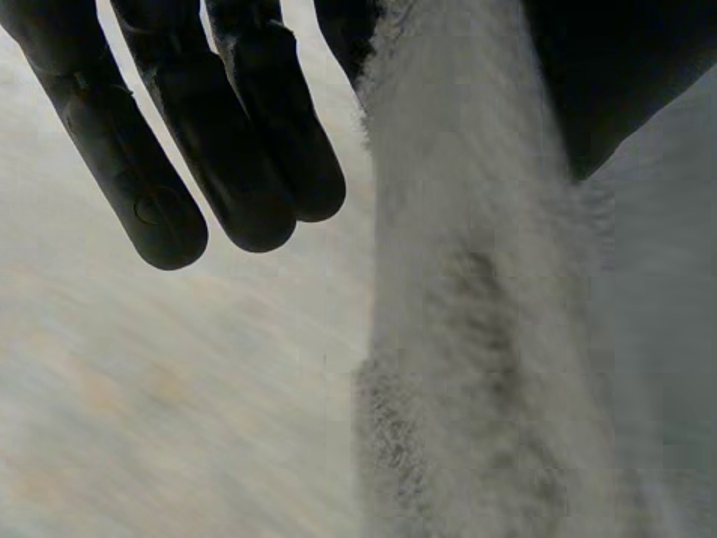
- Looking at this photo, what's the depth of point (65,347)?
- 22.4 inches.
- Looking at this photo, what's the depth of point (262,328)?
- 23.5 inches.
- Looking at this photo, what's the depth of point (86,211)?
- 23.5 inches.
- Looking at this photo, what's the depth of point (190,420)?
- 22.5 inches.
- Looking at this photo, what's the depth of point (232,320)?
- 23.4 inches.
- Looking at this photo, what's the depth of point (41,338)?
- 22.3 inches.
